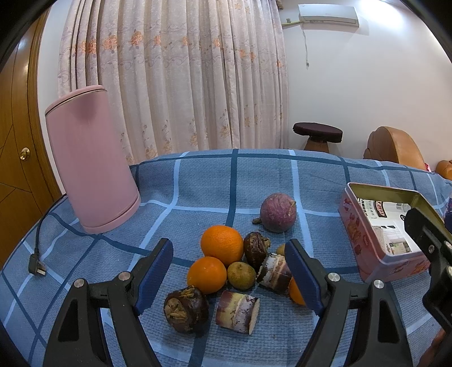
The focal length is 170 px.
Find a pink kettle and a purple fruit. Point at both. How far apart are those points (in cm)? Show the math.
Pink kettle: at (98, 181), depth ~ 21.0 cm
Purple fruit: at (278, 209), depth ~ 19.5 cm
Offset across the image ~ 25.8 cm
Depth offset = 21.0 - 19.5 = 1.5 cm
Distance = sqrt(offset across the image**2 + depth offset**2) = sqrt(25.8**2 + 1.5**2) = 25.8 cm
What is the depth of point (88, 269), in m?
0.163
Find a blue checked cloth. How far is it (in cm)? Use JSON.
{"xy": [193, 191], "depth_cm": 29.7}
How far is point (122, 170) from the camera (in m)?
0.252
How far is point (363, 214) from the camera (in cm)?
16.2
